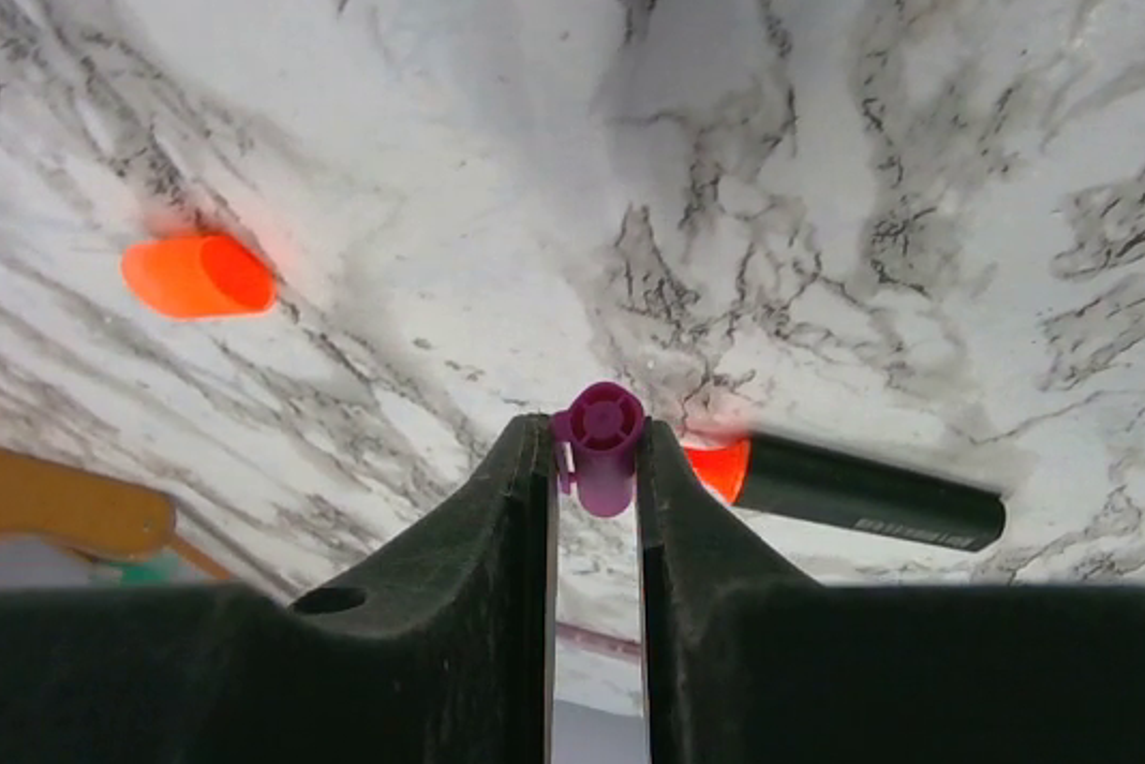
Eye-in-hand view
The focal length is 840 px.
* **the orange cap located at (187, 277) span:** 0.036 m
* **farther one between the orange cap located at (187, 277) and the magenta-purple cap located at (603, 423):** The orange cap
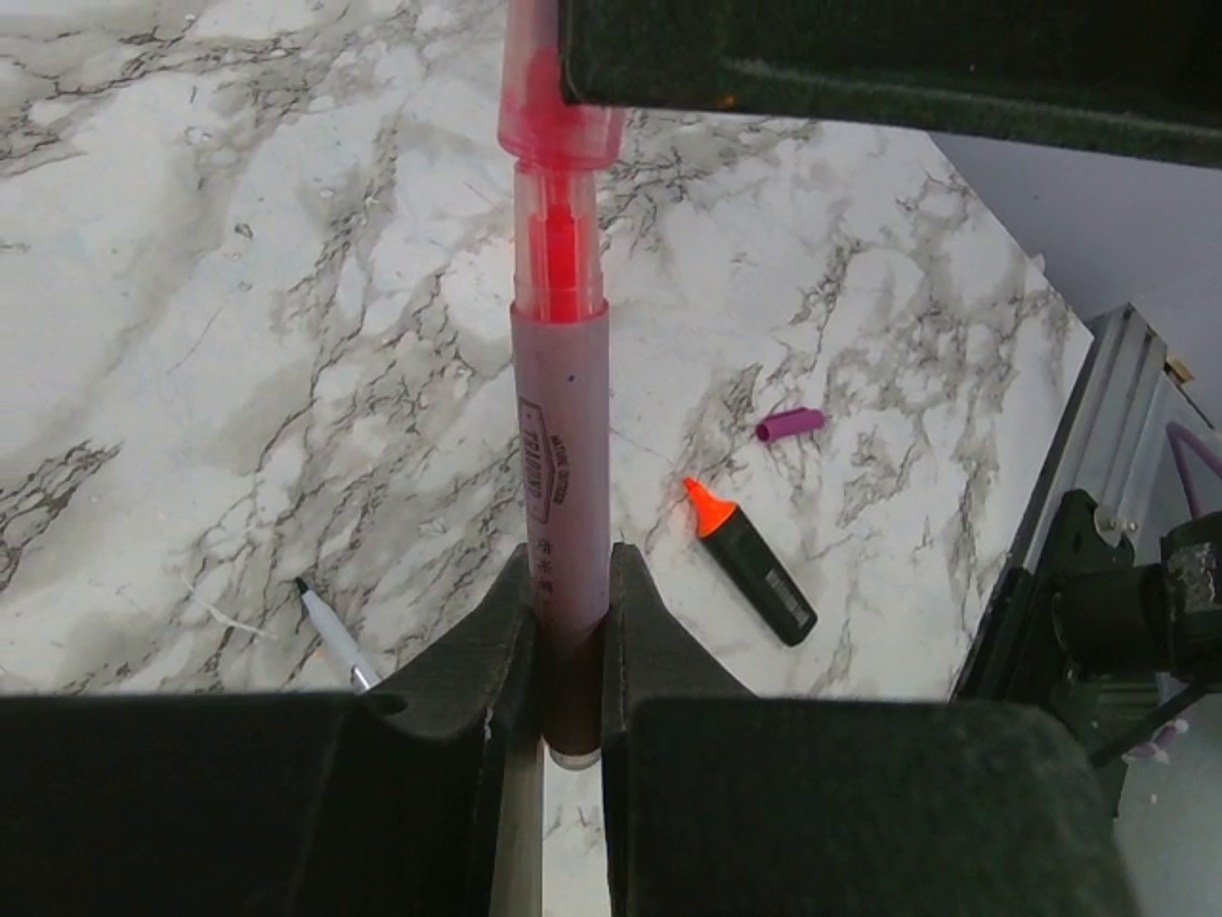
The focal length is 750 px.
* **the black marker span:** 0.097 m
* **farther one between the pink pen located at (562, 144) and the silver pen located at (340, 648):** The silver pen
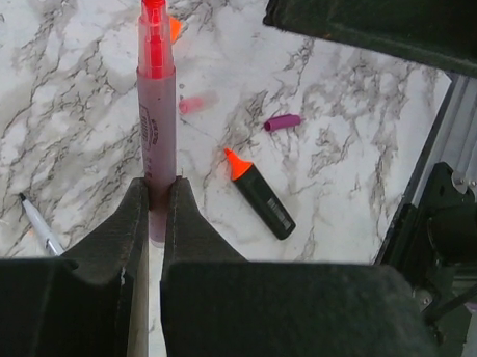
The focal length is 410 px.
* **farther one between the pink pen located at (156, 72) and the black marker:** The black marker
